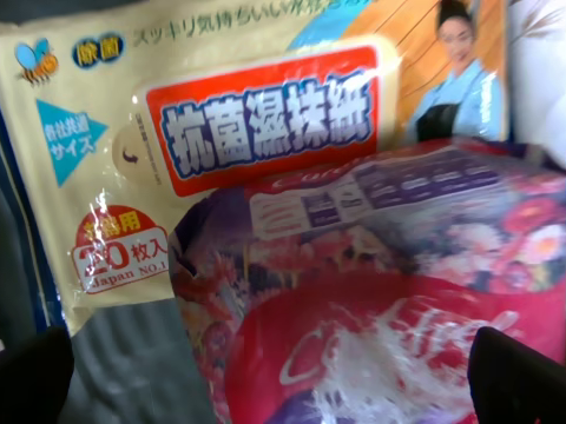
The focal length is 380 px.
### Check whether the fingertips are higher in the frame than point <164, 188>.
no

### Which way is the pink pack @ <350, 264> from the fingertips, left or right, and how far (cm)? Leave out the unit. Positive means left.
-2.6

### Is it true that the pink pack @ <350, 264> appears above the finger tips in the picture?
yes

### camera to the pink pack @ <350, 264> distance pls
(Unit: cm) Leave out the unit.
11.2

